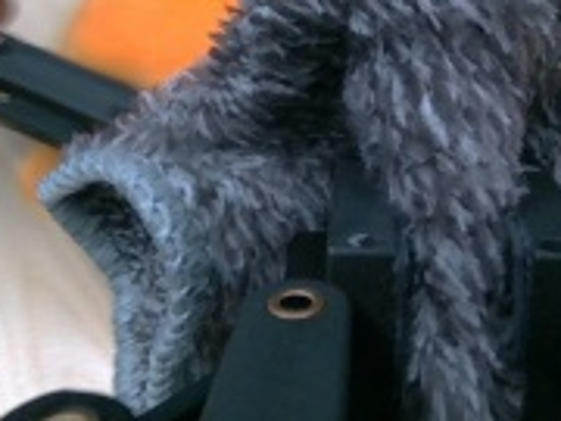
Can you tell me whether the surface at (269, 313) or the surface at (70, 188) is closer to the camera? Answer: The surface at (269, 313).
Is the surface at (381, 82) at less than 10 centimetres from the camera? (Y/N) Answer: Y.
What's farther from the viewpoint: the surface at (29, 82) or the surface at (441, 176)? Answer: The surface at (29, 82).
